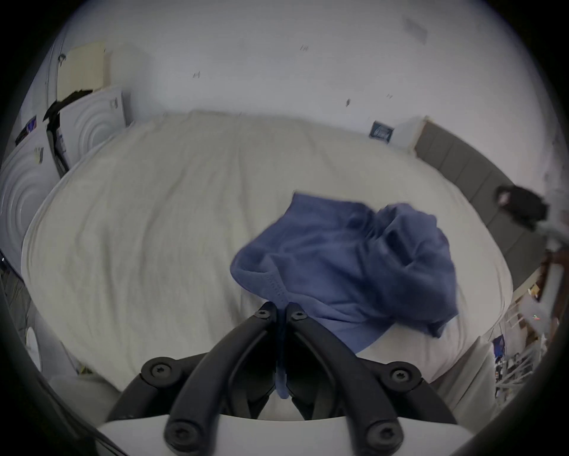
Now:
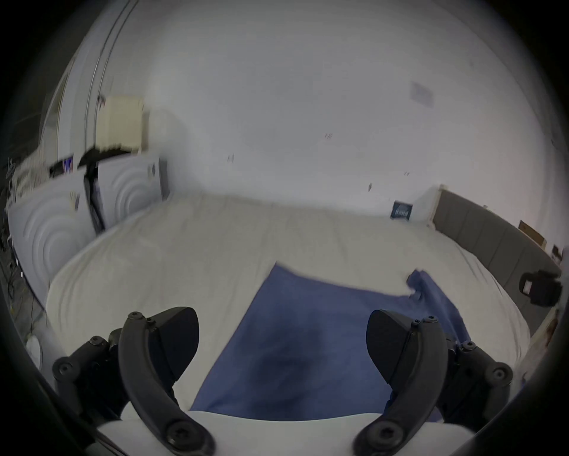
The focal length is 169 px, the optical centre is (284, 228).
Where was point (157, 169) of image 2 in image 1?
[120, 101]
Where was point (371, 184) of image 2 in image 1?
[349, 99]
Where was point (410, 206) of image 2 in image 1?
[391, 129]
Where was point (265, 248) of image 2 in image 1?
[223, 141]
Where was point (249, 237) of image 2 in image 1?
[208, 135]
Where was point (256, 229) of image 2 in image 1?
[217, 129]
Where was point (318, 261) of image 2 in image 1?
[281, 150]
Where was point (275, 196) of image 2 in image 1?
[244, 107]
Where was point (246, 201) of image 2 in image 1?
[211, 113]
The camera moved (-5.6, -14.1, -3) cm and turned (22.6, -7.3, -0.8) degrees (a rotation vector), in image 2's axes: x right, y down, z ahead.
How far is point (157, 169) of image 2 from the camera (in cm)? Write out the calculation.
Match in image 1: (120, 101)
Lens distortion: too large to triangulate
Estimated depth ≈ 101.4 cm
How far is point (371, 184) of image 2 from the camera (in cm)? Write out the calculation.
Match in image 1: (349, 99)
Lens distortion: too large to triangulate
Estimated depth ≈ 104.5 cm
